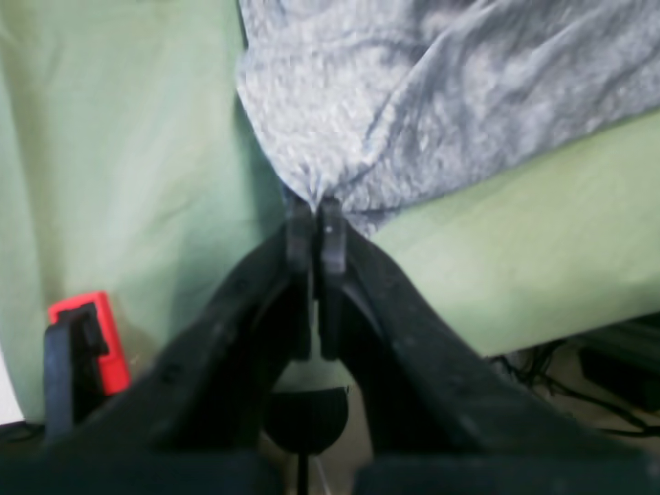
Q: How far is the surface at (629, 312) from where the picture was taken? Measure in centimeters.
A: Its depth is about 21.9cm.
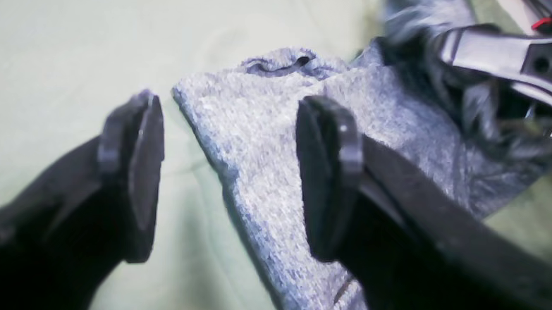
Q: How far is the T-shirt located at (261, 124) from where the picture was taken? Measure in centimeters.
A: Its depth is about 28.7cm.
